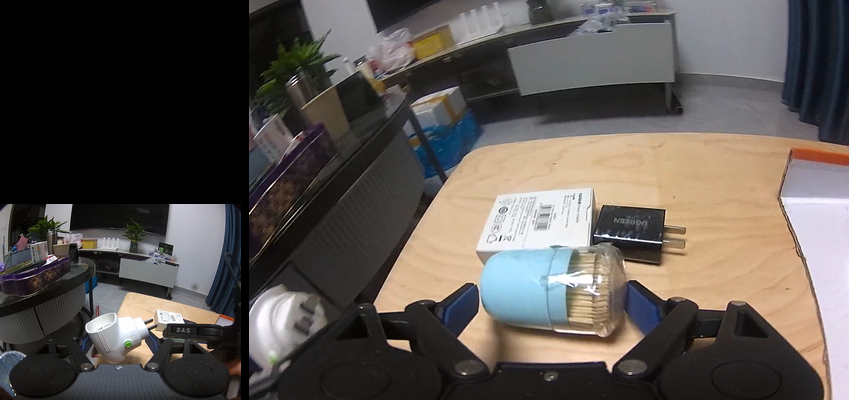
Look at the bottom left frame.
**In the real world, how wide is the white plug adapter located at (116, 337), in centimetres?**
Approx. 6.2 centimetres

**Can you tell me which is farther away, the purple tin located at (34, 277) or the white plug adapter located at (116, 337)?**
The purple tin

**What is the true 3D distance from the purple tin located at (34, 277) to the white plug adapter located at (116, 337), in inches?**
Approx. 11.2 inches

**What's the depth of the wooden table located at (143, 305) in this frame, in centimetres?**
Approx. 37.2 centimetres

